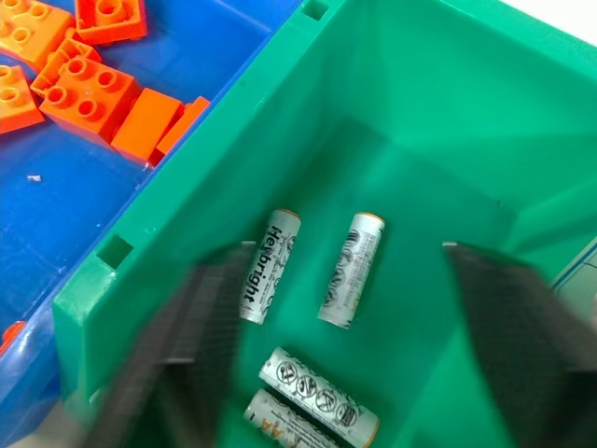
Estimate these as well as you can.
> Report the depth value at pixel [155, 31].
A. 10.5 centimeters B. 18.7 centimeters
B. 18.7 centimeters
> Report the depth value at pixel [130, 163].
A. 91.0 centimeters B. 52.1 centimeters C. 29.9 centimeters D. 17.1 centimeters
D. 17.1 centimeters
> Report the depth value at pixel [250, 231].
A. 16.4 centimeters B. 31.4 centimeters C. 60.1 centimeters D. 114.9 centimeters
A. 16.4 centimeters
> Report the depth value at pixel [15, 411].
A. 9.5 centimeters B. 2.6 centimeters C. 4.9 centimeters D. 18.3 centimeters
A. 9.5 centimeters
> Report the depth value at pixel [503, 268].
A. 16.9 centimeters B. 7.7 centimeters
B. 7.7 centimeters
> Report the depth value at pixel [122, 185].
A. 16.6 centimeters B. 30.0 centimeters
A. 16.6 centimeters
